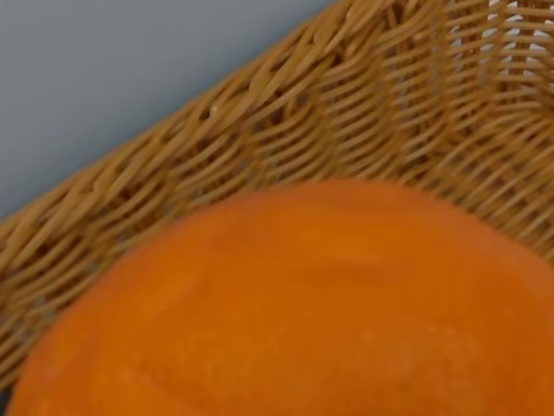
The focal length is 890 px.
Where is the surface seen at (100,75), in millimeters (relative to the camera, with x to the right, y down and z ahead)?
(-46, -35, 236)

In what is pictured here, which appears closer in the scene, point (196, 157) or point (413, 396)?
point (413, 396)

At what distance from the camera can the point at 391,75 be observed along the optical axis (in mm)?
269

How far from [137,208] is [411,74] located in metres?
0.097

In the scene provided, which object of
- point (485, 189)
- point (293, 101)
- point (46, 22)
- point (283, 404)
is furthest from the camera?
point (485, 189)

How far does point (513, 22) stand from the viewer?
282mm

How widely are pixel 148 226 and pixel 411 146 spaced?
3.80 inches

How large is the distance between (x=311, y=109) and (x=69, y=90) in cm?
6.7

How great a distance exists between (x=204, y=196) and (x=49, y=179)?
0.144ft

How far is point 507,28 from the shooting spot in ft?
0.931

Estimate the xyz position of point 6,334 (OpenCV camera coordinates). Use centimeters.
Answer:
(-6.7, 3.1, 22.6)

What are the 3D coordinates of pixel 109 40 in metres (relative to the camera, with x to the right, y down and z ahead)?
(-0.043, -0.043, 0.229)

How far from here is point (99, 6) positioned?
219 mm

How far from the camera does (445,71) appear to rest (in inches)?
11.15

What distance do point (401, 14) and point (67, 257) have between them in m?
0.118

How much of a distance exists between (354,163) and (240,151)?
48mm

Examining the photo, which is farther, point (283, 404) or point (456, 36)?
point (456, 36)

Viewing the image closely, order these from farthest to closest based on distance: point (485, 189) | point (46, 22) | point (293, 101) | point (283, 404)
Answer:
point (485, 189) → point (293, 101) → point (46, 22) → point (283, 404)

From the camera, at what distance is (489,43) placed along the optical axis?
0.938 feet

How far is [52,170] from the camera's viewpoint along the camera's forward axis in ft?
0.819

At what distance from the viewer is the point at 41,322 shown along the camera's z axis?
0.231 metres

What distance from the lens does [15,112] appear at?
22.6 cm

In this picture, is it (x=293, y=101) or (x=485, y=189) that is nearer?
(x=293, y=101)
